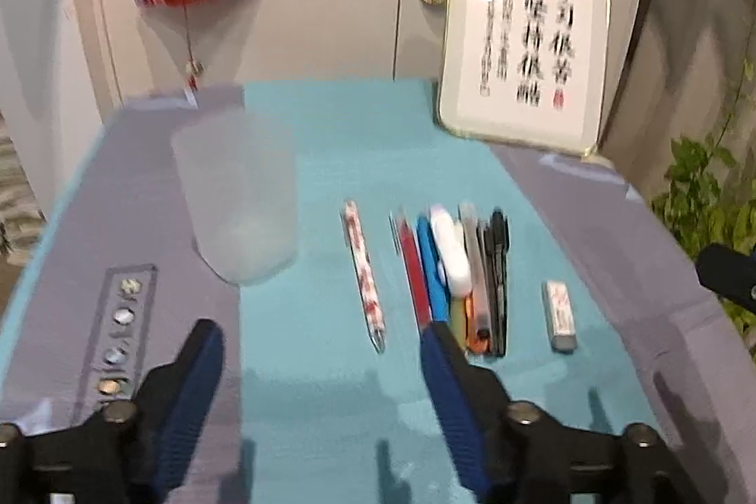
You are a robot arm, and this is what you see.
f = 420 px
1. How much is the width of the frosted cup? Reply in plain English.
It's about 6.7 cm across.
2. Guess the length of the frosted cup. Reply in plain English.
Probably 11.4 cm.
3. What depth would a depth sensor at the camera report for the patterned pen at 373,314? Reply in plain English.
Close to 25.7 cm.
